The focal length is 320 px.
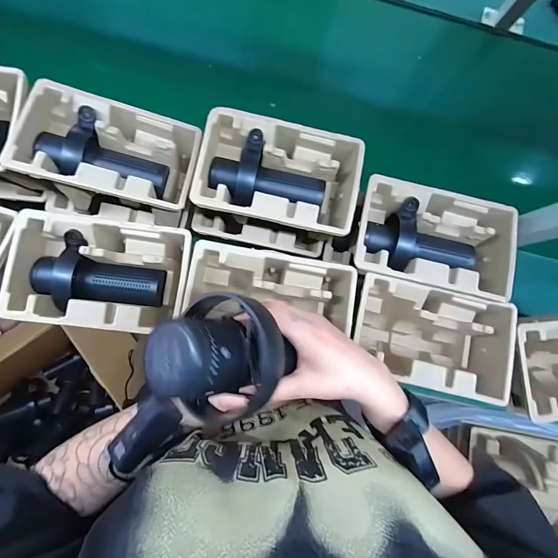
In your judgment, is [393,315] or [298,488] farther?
[393,315]

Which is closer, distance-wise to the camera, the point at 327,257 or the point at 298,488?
the point at 298,488

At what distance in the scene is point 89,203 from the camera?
1.685 ft

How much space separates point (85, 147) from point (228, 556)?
1.614 ft

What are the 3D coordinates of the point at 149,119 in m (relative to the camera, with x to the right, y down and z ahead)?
(-0.193, -0.237, 0.474)

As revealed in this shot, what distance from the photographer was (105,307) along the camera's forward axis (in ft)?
1.346

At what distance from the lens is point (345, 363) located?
293 millimetres

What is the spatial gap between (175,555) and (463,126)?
4.236 feet

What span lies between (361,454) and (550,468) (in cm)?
41.6

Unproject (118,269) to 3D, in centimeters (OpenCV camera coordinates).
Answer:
(-23.2, -1.4, 46.1)

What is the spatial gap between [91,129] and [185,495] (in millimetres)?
480

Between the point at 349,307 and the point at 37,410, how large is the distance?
4.226ft

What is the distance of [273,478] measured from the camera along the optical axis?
23.6cm

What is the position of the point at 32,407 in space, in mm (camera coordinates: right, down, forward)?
(-889, 465, 1152)

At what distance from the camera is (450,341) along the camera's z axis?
517 millimetres

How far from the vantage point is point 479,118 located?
1018 mm

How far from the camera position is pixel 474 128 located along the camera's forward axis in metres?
1.046

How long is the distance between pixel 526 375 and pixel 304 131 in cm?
48.2

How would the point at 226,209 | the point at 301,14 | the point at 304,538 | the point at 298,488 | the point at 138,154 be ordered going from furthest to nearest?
the point at 301,14 → the point at 138,154 → the point at 226,209 → the point at 298,488 → the point at 304,538

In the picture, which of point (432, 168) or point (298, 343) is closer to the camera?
point (298, 343)

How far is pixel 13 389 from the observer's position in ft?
3.952

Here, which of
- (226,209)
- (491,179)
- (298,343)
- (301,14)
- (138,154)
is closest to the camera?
(298,343)

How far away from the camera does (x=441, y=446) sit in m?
0.343
